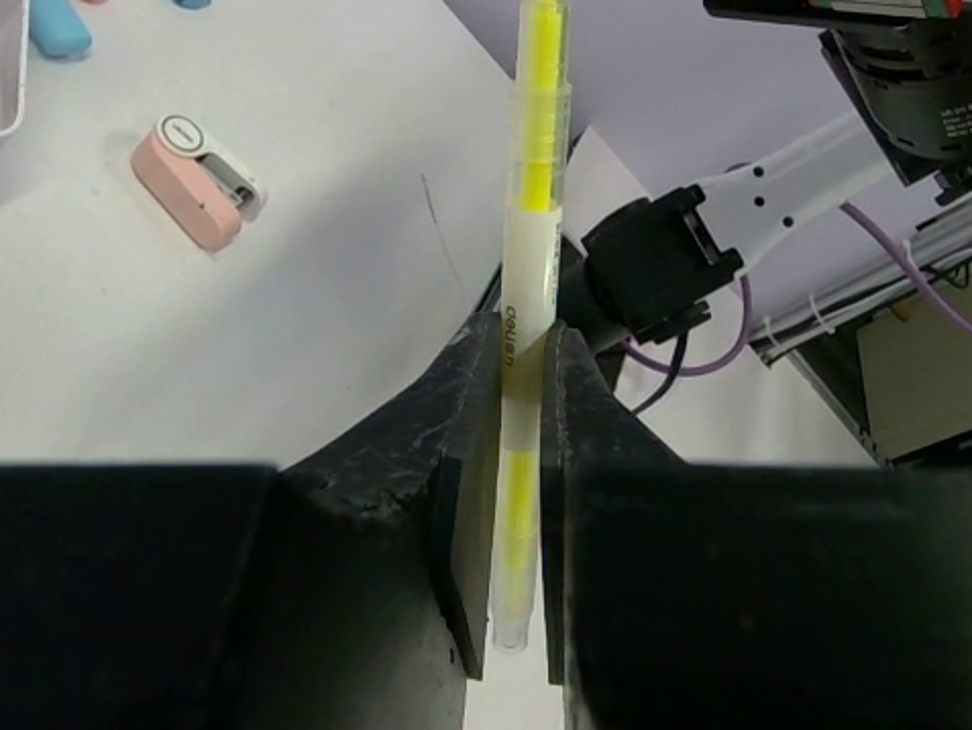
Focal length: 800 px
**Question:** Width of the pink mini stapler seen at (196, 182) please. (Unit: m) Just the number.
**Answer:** 0.040

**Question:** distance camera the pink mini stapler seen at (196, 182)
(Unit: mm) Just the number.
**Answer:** 390

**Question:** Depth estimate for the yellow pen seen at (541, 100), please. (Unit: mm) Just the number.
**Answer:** 130

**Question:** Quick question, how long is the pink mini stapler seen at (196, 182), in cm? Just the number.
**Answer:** 6.0

